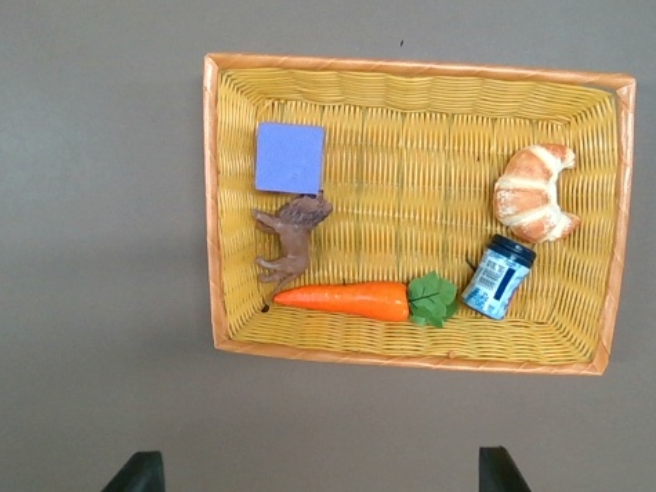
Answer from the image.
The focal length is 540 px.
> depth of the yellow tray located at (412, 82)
The depth is 19.1 in.
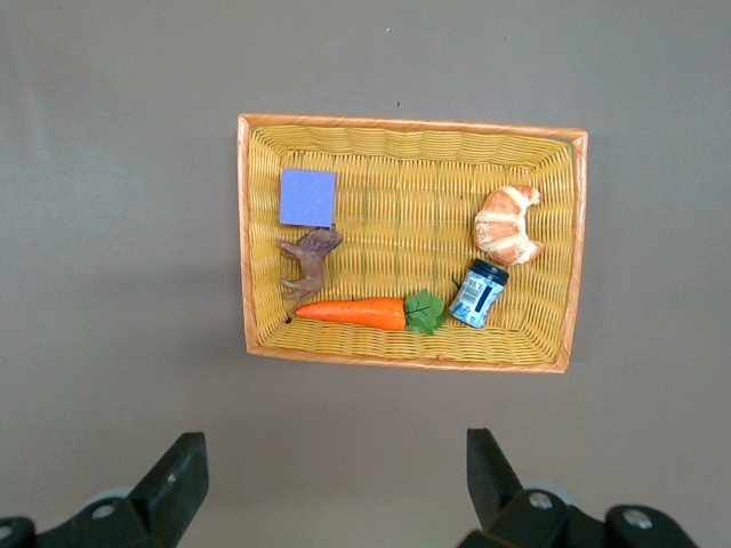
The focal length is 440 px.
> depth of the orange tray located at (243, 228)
The depth is 19.9 in.
